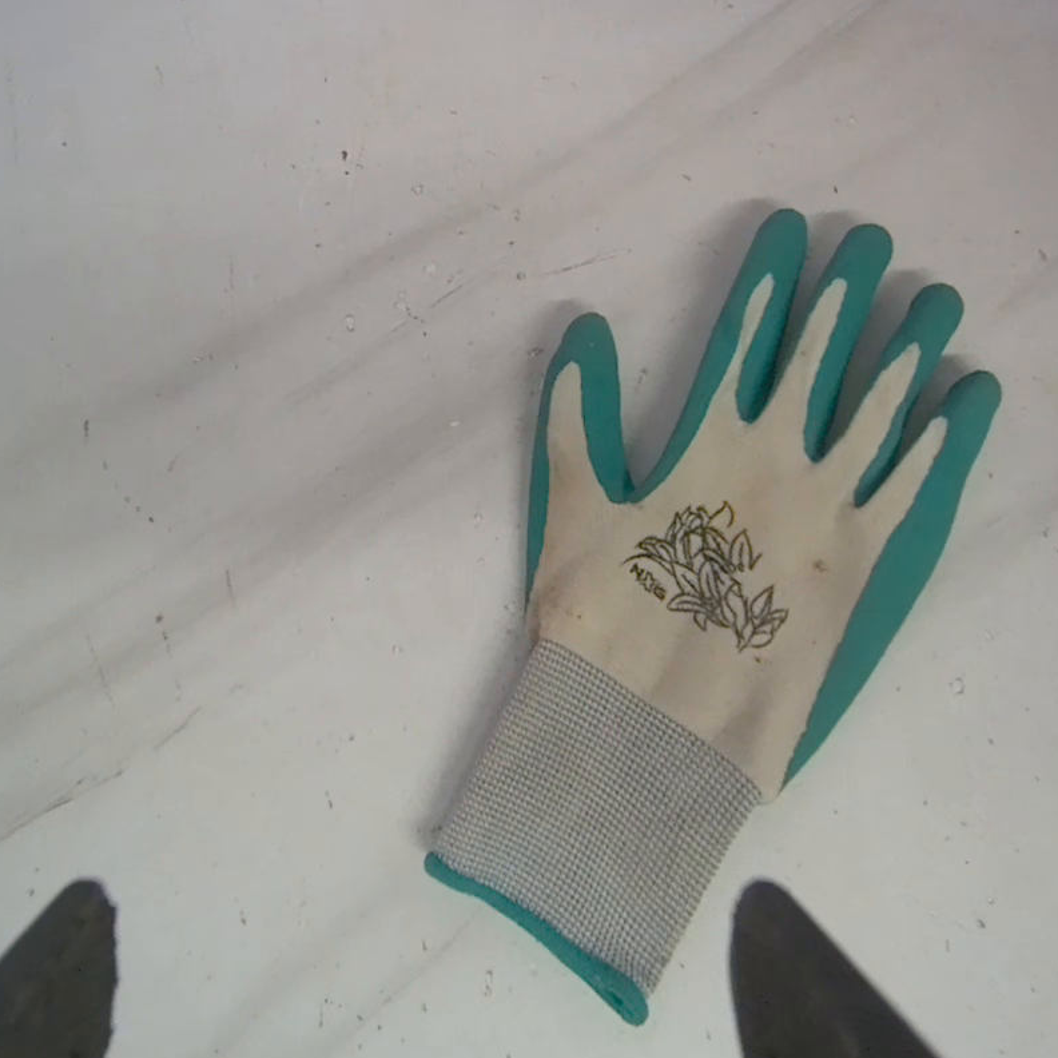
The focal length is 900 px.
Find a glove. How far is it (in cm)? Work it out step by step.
Pixel: (724, 584)
Edge pixels: (469, 892), (887, 237)
Size in pixels = √((887 - 469)² + (892 - 237)²) = 777 px
Physical size ≈ 22.3 cm
Distance = focal length · physical size / size in pixels = 900 · 22.3 / 777 = 25.8 cm
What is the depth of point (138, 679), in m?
0.285
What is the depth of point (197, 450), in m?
0.304
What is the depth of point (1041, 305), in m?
0.293
